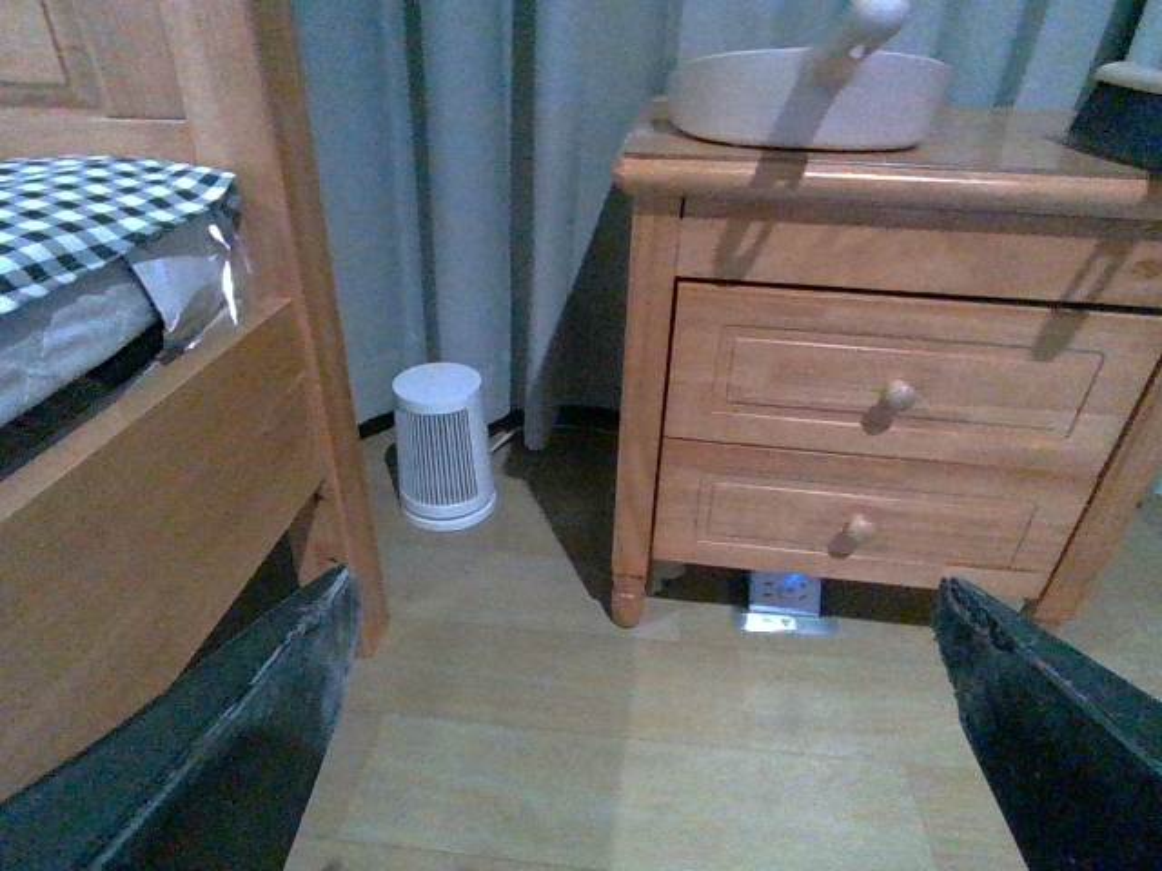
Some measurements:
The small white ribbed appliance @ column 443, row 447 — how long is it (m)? around 0.221 m
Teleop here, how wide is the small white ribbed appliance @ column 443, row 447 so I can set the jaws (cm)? Around 11.7 cm, I'd say.
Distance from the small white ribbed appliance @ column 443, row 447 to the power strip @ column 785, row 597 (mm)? My estimate is 446 mm.
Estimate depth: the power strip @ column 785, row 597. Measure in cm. 78.6 cm from the camera.
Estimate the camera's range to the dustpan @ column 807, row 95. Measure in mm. 522 mm, roughly.
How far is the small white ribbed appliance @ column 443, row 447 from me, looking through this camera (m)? 0.916 m from the camera.
